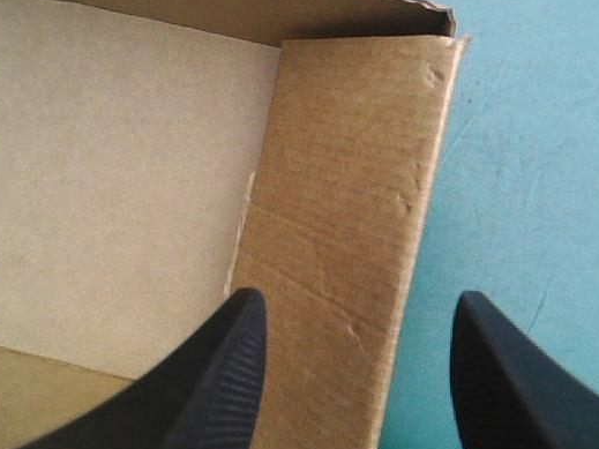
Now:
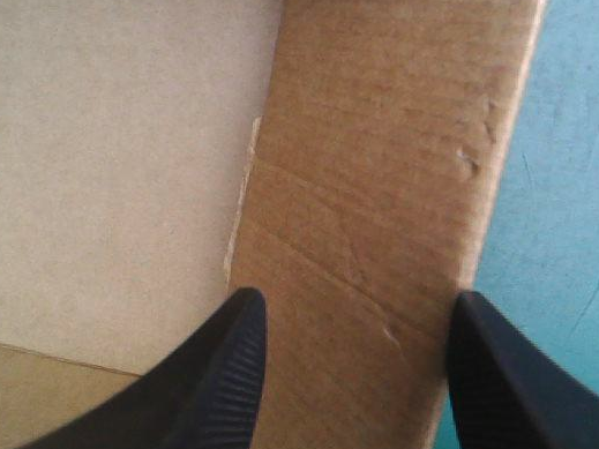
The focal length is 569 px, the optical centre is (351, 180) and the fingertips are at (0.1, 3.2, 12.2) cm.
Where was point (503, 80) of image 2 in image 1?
[425, 147]
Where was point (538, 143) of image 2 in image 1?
[485, 195]
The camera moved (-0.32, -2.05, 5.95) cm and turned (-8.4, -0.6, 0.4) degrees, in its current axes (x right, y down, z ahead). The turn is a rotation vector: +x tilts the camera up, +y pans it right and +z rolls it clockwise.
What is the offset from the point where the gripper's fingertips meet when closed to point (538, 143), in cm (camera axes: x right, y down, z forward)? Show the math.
Same point in image 1: (485, 195)
Lens distortion: small
With the camera's turn undone = (485, 195) rotated by (8.4, 0.6, -0.4) degrees = (492, 110)
Shift in x = 492 - 538 = -46 px
Pixels from centre = 492 - 351 = 141 px
Depth = (focal length × move right - pixels from centre × move ahead) / shift = (569 × (-0.32) - 141 × 5.95) / (-46) = (-182.08 - 838.95) / (-46) = -1021.03 / (-46) = 22.2 cm
Right of the camera = (x - centre x) × depth / focal length = (538 - 351) × 22.2 / 569 = 7.3 cm
Down from the camera = (y - centre y) × depth / focal length = (143 - 180) × 22.2 / 569 = -1.4 cm
From the fingertips = (right, down, depth) - fingertips = (7.3, -1.4, 22.2) - (0.1, 3.2, 12.2) = (7.2, -4.6, 10.0) cm
Between the fingers? no
